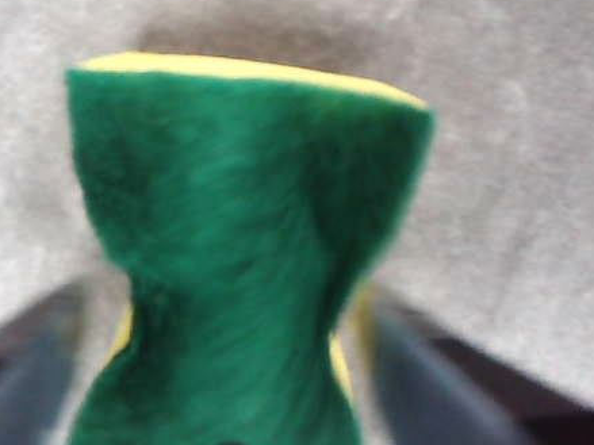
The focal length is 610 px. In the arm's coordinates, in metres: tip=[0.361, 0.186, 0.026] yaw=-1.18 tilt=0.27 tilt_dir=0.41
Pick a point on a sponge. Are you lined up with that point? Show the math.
Sponge: at (246, 184)
Going straight down, the gripper lands at: (222, 290)
Error right in the picture ~ 0.003 m
Error up in the picture ~ 0.027 m
Picture right, in the arm's axes = (cos(yaw), sin(yaw)) = (cos(-1.18), sin(-1.18)) = (0.381, -0.925)
Picture up, in the arm's axes = (-sin(yaw), cos(yaw)) = (0.925, 0.381)
Move = error right * picture right + error up * picture up = 0.003 * (0.381, -0.925) + 0.027 * (0.925, 0.381) = (0.026, 0.008) m
New position = tip + move = (0.361, 0.186) + (0.026, 0.008) = (0.387, 0.194) m
Length of the move = sqrt(0.026**2 + 0.008**2) = 0.027 m
Lined up (within 0.02 m)? 0.027 >= 0.02, so no
